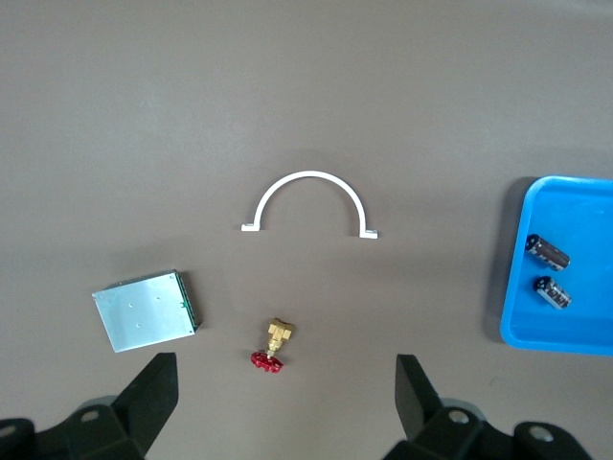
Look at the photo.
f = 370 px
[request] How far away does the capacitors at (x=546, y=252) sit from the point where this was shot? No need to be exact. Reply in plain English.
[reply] That's 538 mm.
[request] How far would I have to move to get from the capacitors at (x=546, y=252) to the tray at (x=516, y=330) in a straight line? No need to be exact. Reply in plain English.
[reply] Estimated: 132 mm.
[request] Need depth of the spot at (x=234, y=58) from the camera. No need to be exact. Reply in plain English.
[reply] 522 mm or so.
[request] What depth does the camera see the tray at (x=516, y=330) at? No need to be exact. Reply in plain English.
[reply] Around 578 mm.
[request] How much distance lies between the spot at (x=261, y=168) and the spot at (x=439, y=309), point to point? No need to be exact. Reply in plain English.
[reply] Around 351 mm, point to point.
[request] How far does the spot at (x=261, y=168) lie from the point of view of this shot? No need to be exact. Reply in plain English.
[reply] Its depth is about 548 mm.
